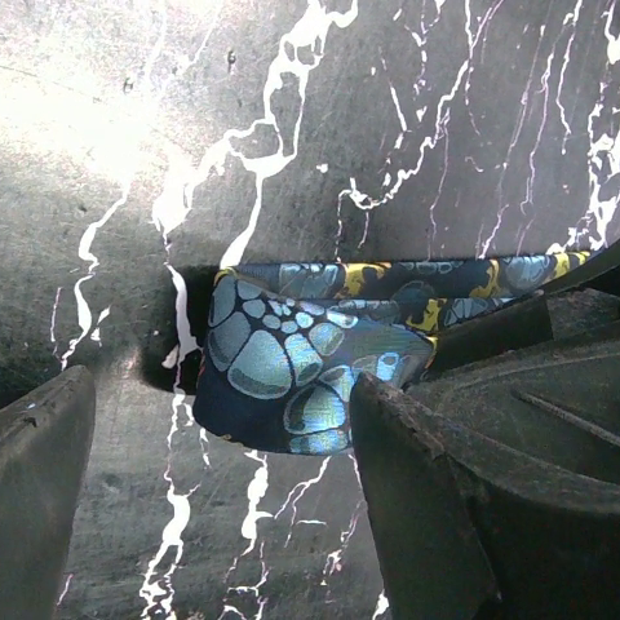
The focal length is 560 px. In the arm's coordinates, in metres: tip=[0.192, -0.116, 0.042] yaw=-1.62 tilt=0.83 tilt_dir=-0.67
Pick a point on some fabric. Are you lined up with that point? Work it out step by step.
Fabric: at (317, 323)
Going straight down, the gripper lands at: (205, 373)
Gap right in the picture ≈ 0.023 m
Gap up in the picture ≈ 0.015 m
Picture right, in the arm's axes = (cos(yaw), sin(yaw)) = (cos(-1.62), sin(-1.62)) = (-0.049, -0.999)
Picture up, in the arm's axes = (-sin(yaw), cos(yaw)) = (0.999, -0.049)
Move = gap right × picture right + gap up × picture up = 0.023 × (-0.049, -0.999) + 0.015 × (0.999, -0.049) = (0.014, -0.024) m
Goal = tip + move = (0.192, -0.116) + (0.014, -0.024) = (0.206, -0.140) m
Length of the move = √(0.014² + (-0.024)²) = 0.028 m
Lined up (within 0.02 m)? 0.028 ≥ 0.02, so no
